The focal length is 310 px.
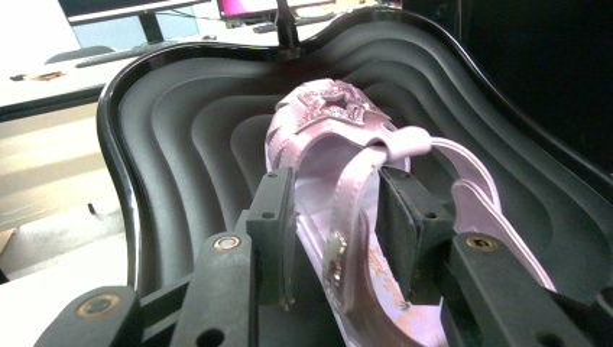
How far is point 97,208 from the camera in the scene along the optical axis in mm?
1647

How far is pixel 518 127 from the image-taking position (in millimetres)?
213

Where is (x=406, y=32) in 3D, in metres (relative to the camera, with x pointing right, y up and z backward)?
(0.086, 0.122, -0.270)

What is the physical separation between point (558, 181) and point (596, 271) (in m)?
0.052

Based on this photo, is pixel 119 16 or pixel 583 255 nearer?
pixel 583 255

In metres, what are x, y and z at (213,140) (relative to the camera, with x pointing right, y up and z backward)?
(-0.062, 0.022, -0.208)

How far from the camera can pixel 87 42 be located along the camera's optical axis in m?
1.418

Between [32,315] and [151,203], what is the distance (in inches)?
10.32

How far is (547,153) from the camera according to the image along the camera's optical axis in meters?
0.198

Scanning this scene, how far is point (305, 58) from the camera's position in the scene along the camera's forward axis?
9.76 inches

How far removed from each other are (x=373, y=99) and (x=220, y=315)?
21.4cm

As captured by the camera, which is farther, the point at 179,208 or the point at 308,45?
the point at 308,45

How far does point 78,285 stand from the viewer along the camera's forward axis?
0.342 metres

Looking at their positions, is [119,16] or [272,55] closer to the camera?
[272,55]

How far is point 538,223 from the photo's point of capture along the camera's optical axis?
0.585 ft

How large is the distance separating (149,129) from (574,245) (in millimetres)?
263

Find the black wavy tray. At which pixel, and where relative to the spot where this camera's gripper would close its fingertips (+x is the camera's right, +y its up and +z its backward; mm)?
(179, 130), offset (-94, 36, -95)

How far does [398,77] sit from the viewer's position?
248mm

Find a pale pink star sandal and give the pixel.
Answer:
[326, 123]
